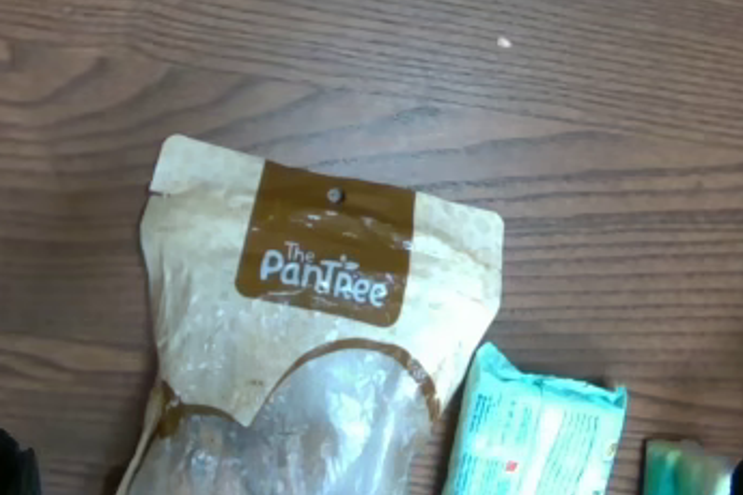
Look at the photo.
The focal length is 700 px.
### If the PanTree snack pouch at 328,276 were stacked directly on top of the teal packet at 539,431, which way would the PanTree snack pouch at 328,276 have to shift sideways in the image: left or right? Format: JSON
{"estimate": "right"}

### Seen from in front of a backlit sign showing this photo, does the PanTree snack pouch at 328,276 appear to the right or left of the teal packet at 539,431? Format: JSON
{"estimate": "left"}

